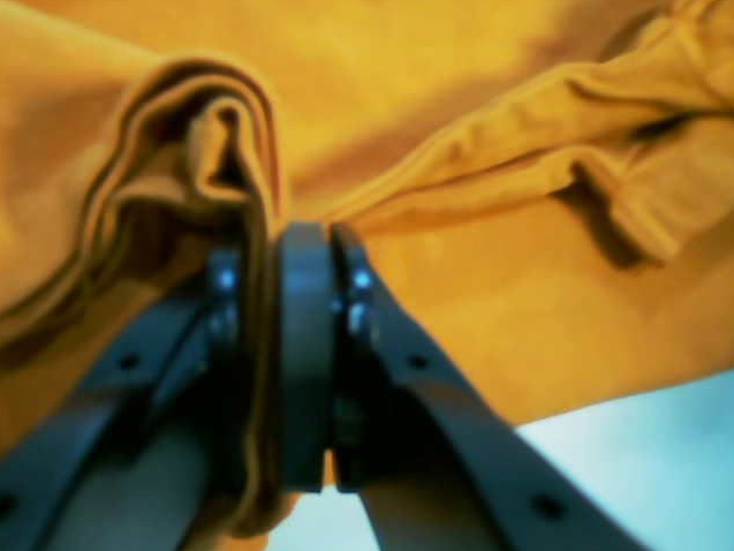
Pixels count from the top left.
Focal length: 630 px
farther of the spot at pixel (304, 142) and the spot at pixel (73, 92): the spot at pixel (304, 142)
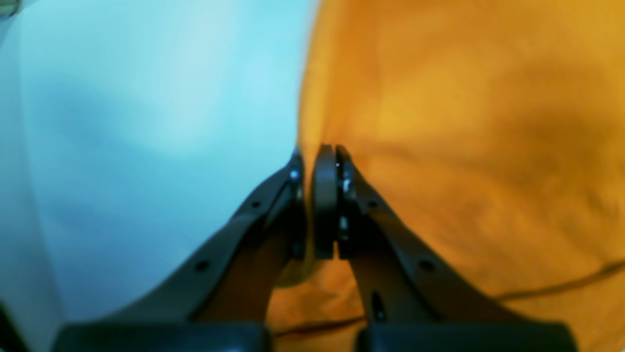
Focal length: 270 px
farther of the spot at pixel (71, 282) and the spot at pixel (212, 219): the spot at pixel (71, 282)
